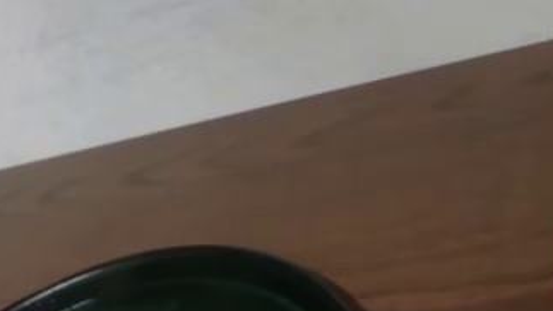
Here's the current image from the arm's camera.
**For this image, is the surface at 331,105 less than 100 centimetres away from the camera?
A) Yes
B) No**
A

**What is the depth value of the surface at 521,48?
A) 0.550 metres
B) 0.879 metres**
A

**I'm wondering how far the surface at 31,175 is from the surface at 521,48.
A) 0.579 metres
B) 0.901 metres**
A

